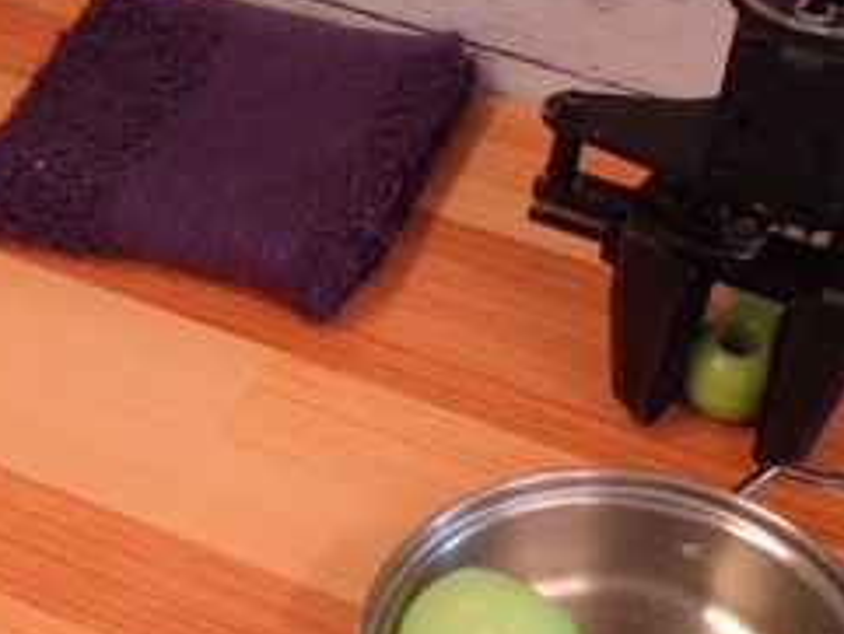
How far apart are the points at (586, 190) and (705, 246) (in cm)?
2.8
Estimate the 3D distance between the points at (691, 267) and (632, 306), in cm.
1.6
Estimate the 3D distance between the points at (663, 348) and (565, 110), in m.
0.055
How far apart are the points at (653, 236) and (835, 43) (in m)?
0.064
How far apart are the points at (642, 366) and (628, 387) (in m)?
0.008
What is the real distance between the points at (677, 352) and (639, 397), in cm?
1.4
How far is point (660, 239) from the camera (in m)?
0.441
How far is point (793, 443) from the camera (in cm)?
45.5
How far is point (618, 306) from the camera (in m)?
0.457
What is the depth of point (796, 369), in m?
0.443
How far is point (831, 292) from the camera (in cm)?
43.3
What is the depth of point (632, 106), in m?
0.449
